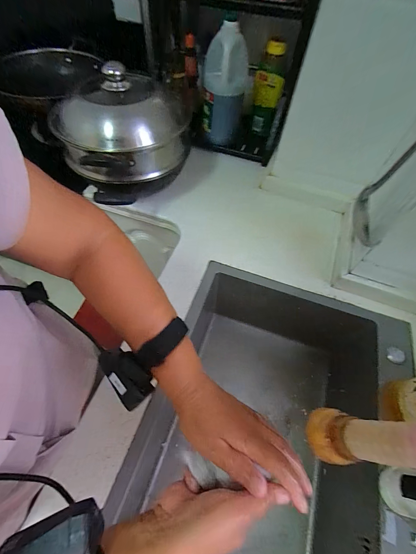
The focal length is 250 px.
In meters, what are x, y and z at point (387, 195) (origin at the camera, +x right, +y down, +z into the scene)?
(0.315, -0.142, 0.446)

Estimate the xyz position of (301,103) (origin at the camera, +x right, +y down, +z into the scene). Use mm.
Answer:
(215, -402, 599)

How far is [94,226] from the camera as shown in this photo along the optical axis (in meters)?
0.251

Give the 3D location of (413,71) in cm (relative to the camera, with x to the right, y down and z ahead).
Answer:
(38.5, -38.3, 48.6)

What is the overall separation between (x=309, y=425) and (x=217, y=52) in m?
0.826

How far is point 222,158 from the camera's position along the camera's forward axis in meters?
0.799

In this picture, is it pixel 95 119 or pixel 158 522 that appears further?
pixel 95 119

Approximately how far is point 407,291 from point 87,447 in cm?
64.5

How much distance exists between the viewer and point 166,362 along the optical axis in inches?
10.40

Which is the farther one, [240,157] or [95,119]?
[240,157]

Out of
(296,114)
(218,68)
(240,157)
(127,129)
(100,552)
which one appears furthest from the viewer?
(240,157)

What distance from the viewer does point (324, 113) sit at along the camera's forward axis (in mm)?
600

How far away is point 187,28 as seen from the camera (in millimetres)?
720

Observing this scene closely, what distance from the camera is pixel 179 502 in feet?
0.717

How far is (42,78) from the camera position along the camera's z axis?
0.821 m

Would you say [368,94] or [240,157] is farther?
[240,157]

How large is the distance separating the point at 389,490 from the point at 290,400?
252mm

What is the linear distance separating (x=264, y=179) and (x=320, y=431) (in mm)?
640

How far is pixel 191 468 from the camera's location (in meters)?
0.245

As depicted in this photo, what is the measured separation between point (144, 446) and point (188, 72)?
0.961 meters

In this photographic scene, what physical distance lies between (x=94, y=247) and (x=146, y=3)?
821 millimetres

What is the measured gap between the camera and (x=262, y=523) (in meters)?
0.477

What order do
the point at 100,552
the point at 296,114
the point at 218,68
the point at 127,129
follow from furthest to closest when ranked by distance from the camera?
the point at 218,68 > the point at 296,114 > the point at 127,129 > the point at 100,552
